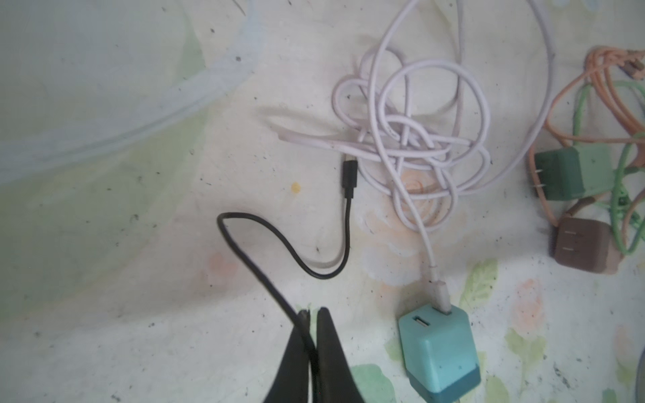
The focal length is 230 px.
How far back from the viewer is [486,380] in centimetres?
18.1

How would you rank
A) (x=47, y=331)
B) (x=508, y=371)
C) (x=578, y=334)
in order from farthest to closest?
(x=578, y=334)
(x=508, y=371)
(x=47, y=331)

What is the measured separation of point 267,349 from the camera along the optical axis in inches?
5.17

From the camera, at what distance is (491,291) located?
0.613 ft

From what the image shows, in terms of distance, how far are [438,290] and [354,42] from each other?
0.555ft

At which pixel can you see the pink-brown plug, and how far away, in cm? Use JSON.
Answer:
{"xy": [583, 245], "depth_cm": 19.1}

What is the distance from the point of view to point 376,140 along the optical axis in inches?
5.21

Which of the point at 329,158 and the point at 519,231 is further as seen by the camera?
the point at 519,231

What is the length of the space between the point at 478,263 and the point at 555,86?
7.62 inches

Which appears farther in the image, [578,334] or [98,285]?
[578,334]

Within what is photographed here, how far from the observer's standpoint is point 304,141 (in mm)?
136

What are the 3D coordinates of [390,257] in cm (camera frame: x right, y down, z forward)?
(5.3, 4.1, 15.9)

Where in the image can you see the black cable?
(348,227)

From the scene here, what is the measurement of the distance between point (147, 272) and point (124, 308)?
1.8 cm

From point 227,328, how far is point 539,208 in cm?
27.7

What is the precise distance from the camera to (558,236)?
0.206m

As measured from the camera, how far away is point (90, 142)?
0.365ft

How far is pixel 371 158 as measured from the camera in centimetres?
13.4

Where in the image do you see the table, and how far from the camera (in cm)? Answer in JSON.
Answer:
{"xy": [139, 314], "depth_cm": 11.4}

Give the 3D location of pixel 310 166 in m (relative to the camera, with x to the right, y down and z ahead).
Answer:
(-0.003, -0.017, 0.145)

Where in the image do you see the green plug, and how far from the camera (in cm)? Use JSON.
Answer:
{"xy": [572, 173], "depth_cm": 18.5}
